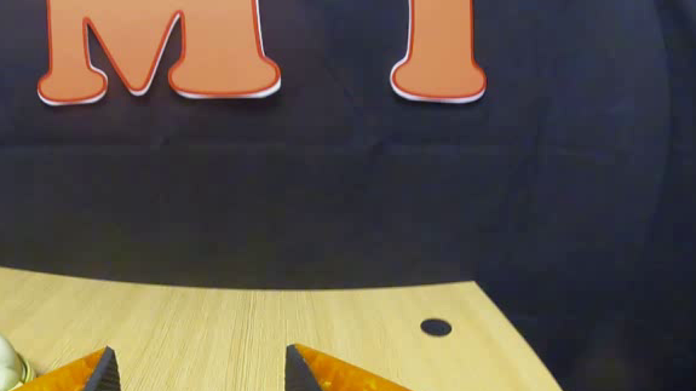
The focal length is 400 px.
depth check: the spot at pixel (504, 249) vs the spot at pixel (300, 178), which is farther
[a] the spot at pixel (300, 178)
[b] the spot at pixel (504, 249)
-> [b]
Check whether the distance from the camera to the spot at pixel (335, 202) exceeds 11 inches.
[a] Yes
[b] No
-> [a]
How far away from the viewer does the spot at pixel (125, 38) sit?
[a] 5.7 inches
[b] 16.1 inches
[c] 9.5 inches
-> [b]
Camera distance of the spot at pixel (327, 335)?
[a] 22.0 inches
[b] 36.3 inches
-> [a]
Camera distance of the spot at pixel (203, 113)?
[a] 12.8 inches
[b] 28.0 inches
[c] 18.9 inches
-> [c]
